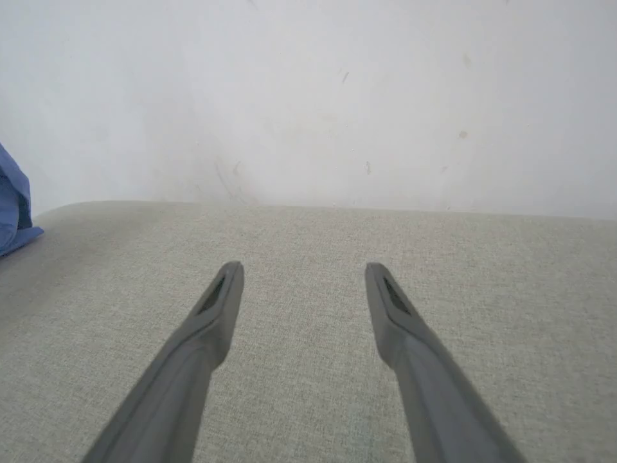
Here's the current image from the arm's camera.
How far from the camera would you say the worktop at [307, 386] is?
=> 17.6 cm
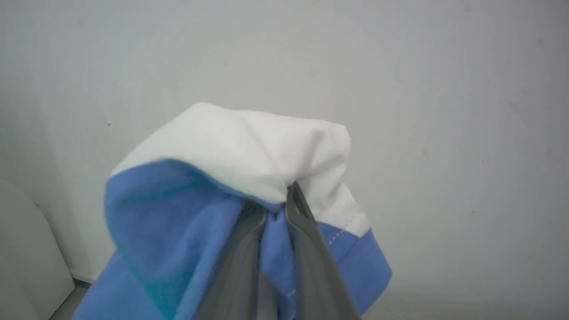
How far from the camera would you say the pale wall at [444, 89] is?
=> 29.2 cm
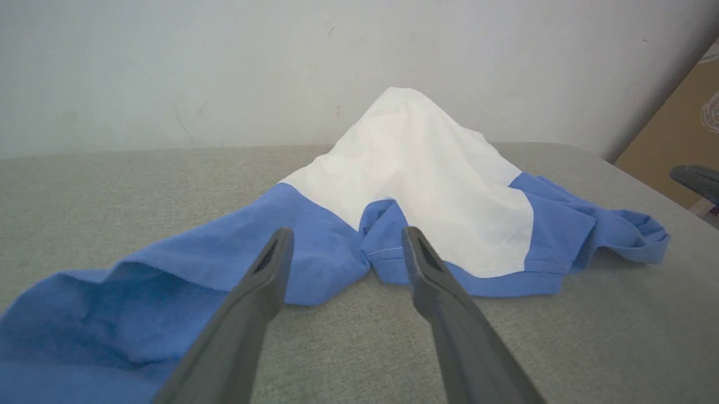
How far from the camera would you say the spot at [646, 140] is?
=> 83.4 cm
